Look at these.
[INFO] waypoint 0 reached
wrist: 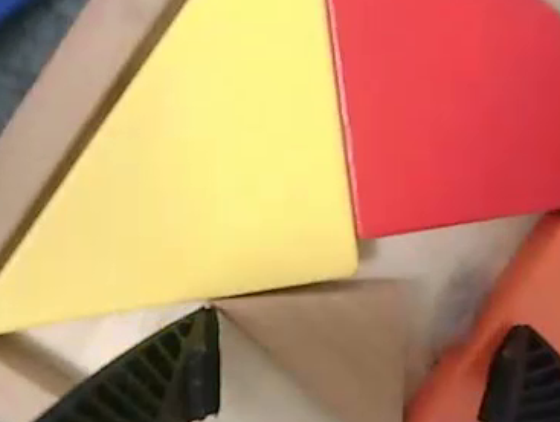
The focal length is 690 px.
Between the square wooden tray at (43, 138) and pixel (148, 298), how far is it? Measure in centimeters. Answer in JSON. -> {"value_cm": 3.3}
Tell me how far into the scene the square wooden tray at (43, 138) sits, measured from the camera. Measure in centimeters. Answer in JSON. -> {"value_cm": 11.7}
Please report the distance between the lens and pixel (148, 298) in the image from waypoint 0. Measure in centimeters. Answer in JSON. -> {"value_cm": 12.3}
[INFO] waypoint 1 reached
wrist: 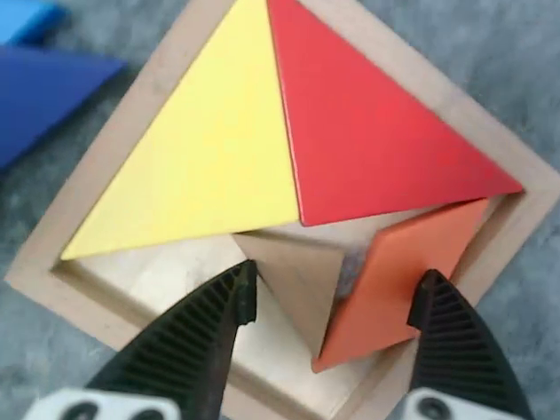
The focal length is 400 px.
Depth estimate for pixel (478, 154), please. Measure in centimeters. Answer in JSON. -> {"value_cm": 12.0}
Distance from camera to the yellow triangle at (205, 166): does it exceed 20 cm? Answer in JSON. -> {"value": false}
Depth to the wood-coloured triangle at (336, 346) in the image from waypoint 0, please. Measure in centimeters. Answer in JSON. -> {"value_cm": 12.8}
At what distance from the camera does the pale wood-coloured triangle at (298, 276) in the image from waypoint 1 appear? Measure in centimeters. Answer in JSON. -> {"value_cm": 12.6}
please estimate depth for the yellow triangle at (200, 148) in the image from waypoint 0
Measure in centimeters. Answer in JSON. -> {"value_cm": 11.8}
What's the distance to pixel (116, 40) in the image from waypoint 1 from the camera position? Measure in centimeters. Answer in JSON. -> {"value_cm": 11.5}
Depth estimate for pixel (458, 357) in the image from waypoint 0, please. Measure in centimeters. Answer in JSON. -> {"value_cm": 13.0}
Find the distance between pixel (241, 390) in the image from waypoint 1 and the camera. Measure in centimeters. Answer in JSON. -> {"value_cm": 13.1}
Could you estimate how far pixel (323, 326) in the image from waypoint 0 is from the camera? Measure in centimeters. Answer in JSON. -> {"value_cm": 12.7}
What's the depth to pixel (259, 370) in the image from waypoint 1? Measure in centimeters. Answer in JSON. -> {"value_cm": 13.7}
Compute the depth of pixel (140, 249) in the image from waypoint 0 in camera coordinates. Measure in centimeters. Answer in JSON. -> {"value_cm": 12.1}
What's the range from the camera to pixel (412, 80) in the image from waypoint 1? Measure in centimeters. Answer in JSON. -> {"value_cm": 11.7}
